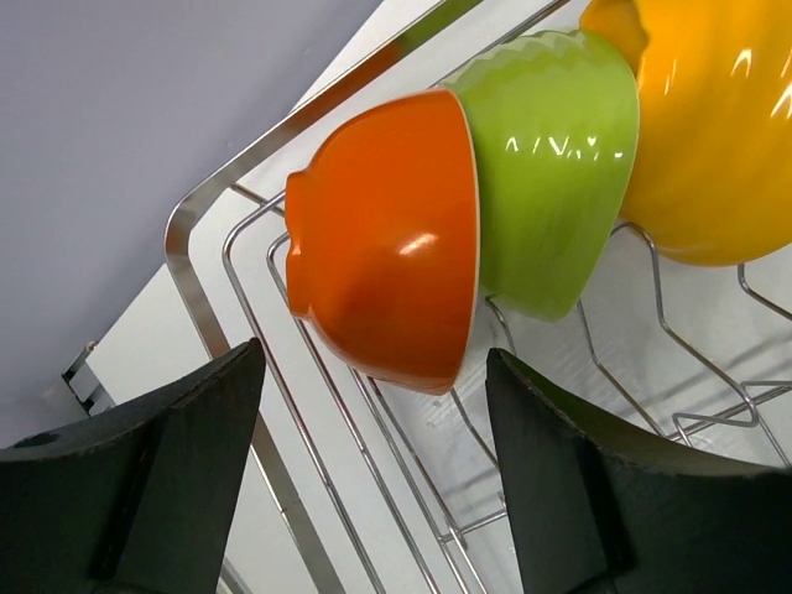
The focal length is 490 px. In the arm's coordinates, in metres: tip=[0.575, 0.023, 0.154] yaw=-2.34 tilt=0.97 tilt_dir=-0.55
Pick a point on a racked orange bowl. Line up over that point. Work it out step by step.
Racked orange bowl: pixel (384, 241)
Spot straight below the gripper: (385, 356)
Offset right in the image ≈ 0.004 m
Offset up in the image ≈ 0.035 m
Image right, in the arm's axes = (cos(yaw), sin(yaw)) = (cos(-2.34), sin(-2.34)) = (-0.696, -0.718)
Image up, in the arm's axes = (-sin(yaw), cos(yaw)) = (0.718, -0.696)
Move = offset right × image right + offset up × image up = 0.004 × (-0.696, -0.718) + 0.035 × (0.718, -0.696) = (0.022, -0.027) m
Goal = tip + move = (0.575, 0.023) + (0.022, -0.027) = (0.597, -0.004) m
Distance to move = √(0.022² + (-0.027)²) = 0.035 m
Lined up to begin with (within 0.02 m)? 0.035 ≥ 0.02, so no
